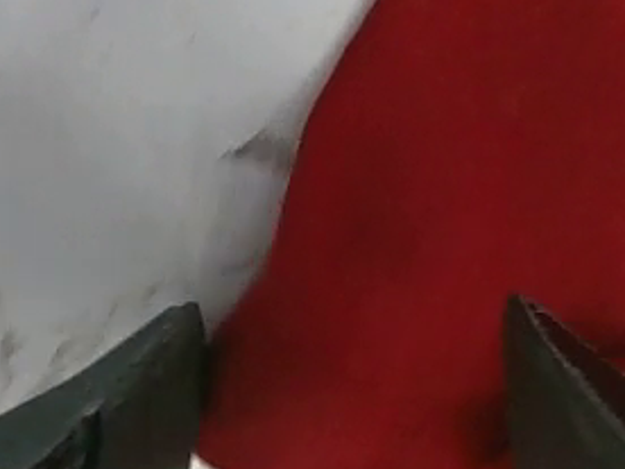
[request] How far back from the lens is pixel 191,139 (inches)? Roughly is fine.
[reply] Roughly 6 inches.
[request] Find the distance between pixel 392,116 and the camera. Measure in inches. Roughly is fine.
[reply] About 6 inches.
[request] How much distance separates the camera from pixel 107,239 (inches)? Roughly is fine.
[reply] 6 inches.
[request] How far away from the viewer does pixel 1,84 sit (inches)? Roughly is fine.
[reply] I'd say 5 inches.
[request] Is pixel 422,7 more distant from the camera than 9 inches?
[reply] No.
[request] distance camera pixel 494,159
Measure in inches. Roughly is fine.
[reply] 6 inches.
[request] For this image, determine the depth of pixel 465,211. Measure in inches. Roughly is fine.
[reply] 6 inches or so.
